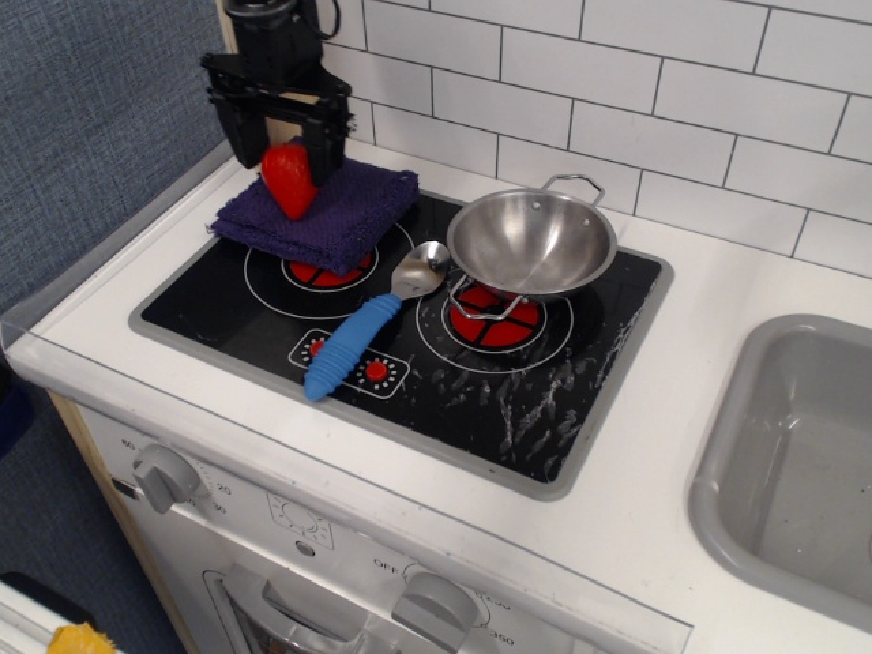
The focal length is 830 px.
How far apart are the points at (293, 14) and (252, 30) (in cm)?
2.5
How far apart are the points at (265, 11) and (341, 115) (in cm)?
7.0
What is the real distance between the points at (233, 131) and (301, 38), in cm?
7.5
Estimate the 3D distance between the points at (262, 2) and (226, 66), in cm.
6.3
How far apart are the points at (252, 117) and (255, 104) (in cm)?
2.5
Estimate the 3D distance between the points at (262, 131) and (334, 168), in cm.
5.7
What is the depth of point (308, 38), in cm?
48.4
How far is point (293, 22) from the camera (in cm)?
46.6
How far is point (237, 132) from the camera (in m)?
0.514
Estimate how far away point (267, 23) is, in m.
0.449
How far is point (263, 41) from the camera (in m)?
0.458
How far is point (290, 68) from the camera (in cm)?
47.7
